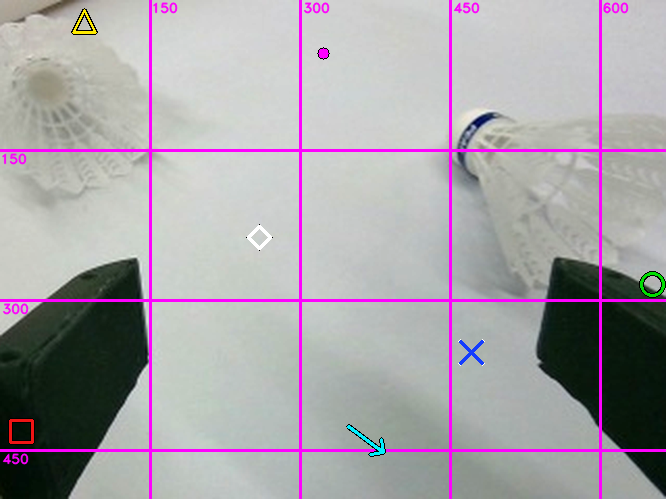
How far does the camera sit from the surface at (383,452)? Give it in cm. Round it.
about 13 cm
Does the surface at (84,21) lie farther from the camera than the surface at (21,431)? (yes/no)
yes
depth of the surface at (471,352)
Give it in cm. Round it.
about 15 cm
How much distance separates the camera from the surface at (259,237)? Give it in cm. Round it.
about 18 cm
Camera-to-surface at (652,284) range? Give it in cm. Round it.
about 17 cm
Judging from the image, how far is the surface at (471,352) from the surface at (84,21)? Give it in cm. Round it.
about 32 cm
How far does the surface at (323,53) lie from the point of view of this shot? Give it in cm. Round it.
about 27 cm
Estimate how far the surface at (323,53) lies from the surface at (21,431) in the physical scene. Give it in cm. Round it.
about 26 cm
